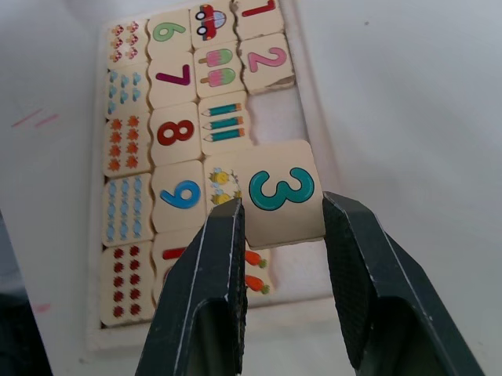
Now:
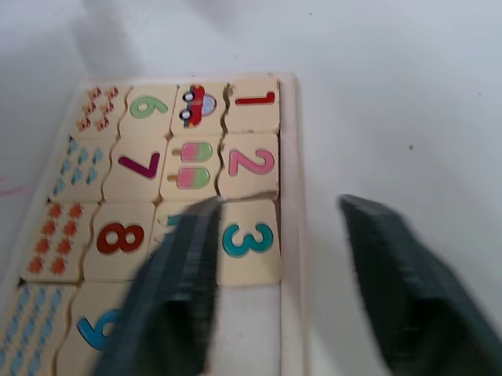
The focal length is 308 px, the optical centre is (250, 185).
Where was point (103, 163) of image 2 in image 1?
[142, 82]
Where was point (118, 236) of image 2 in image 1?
[172, 131]
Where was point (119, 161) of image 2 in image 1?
[157, 77]
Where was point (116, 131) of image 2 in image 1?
[146, 56]
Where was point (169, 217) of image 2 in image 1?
[210, 109]
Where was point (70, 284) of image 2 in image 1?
[145, 172]
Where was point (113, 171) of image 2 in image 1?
[154, 86]
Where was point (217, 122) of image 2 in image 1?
[230, 31]
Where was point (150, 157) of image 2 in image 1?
[182, 69]
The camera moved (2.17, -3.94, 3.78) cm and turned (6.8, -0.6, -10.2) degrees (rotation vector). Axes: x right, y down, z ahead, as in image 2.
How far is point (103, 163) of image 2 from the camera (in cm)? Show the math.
Match in image 1: (142, 82)
Lens distortion: small
Corrected for the turn = (142, 82) rotated by (-6.8, 0.6, 10.2) degrees = (165, 105)
Parallax in x = 165 - 103 = 62 px
Pixels from centre = 165 - 250 = -85 px
Depth = (focal length * move right - pixels from centre * move ahead) / parallax = (308 * 2.17 - (-85) * 3.78) / 62 = (668.36 - (-321.3)) / 62 = 989.66 / 62 = 16.0 cm
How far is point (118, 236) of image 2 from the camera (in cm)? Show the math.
Match in image 1: (172, 131)
Lens distortion: small
Corrected for the turn = (172, 131) rotated by (-6.8, 0.6, 10.2) degrees = (184, 156)
Parallax in y = 156 - 236 = -80 px
Pixels from centre = 156 - 185 = -29 px
Depth = (focal length * move down - pixels from centre * move ahead) / parallax = (308 * (-3.94) - (-29) * 3.78) / (-80) = (-1213.52 - (-109.62)) / (-80) = -1103.9 / (-80) = 13.8 cm
